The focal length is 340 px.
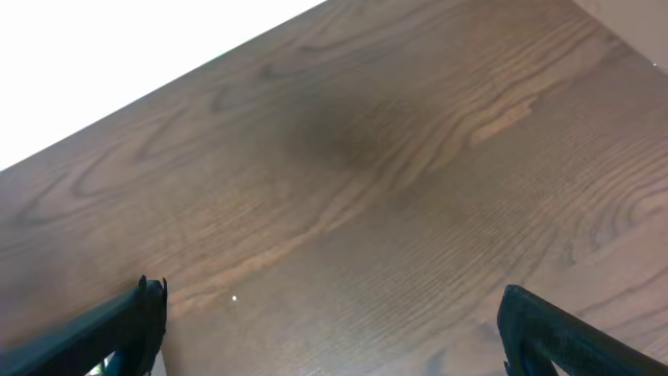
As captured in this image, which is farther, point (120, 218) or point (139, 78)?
point (139, 78)

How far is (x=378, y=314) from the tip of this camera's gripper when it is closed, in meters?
0.320

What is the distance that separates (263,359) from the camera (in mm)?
387

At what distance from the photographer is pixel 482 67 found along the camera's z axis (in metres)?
0.489

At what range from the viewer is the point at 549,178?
0.421m

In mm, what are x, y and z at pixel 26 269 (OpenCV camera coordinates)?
(-420, 115, 463)

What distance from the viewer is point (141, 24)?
463 mm

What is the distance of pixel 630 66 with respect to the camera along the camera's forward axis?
0.461 metres

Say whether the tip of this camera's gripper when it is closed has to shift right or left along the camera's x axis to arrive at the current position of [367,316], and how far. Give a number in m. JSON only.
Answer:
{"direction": "right", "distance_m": 0.043}

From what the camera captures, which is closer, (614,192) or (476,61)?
(614,192)

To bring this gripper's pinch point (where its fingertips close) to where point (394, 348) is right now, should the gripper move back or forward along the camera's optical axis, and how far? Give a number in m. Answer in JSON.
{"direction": "forward", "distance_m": 0.280}

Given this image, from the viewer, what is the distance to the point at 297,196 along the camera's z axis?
453mm

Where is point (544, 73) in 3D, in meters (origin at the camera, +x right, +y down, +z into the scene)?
(0.301, -0.159, 0.474)

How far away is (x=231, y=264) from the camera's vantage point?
0.431m

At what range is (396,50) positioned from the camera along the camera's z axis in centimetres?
51.9

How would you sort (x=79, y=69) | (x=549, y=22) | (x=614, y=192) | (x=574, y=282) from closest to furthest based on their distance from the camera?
1. (x=574, y=282)
2. (x=614, y=192)
3. (x=79, y=69)
4. (x=549, y=22)

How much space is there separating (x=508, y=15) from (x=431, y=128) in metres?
0.236

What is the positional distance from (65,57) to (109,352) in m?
0.527

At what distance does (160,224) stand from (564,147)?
0.545m

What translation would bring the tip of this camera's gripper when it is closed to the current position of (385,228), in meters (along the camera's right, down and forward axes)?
(0.069, 0.017, 0.329)

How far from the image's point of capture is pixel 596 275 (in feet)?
1.233

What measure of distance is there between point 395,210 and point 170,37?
0.410 metres

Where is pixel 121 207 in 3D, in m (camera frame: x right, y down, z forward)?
(-0.298, 0.030, 0.480)

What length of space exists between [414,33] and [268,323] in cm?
46.6

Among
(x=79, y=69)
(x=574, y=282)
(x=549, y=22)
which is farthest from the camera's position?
(x=549, y=22)

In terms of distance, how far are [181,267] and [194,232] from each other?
48 millimetres

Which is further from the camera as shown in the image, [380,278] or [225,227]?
[225,227]
